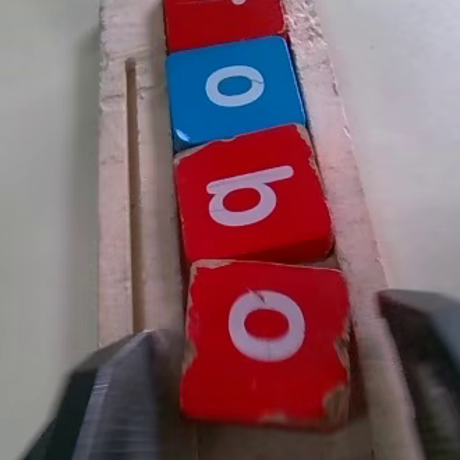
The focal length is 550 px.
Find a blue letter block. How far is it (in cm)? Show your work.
Position in the image: (232, 89)
Endpoints: (171, 102), (295, 76)
Size in the image = √((295 − 171)² + (102 − 76)²) = 127 px
Actual size ≈ 3.1 cm
Depth = focal length × actual size ÷ size in the image = 550 × 3.1 ÷ 127 = 13.4 cm
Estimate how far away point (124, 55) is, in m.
0.144
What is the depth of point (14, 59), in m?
0.159
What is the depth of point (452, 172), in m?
0.130
